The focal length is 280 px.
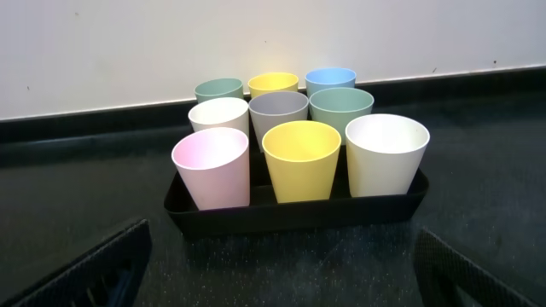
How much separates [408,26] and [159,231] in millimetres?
588

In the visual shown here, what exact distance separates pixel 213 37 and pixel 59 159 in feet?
1.271

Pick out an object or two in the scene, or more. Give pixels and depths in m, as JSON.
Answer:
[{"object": "black tray", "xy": [299, 217], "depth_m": 0.317}]

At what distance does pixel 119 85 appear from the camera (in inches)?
23.61

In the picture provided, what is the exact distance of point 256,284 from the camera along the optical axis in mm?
275

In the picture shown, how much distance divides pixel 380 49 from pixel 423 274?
0.585m

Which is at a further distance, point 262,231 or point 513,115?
point 513,115

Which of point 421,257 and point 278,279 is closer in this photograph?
point 421,257

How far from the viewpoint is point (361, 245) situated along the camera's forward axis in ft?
0.994

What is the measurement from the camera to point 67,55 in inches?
22.27

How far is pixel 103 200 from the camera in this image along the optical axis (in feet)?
1.352

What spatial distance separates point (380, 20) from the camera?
547 millimetres

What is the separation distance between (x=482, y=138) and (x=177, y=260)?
20.10 inches

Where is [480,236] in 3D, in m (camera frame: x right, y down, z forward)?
(0.232, 0.090, 0.298)

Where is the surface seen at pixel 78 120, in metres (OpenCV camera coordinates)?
(-0.422, -0.075, 0.608)

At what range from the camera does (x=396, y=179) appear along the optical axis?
0.987ft

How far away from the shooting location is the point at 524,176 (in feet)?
1.227
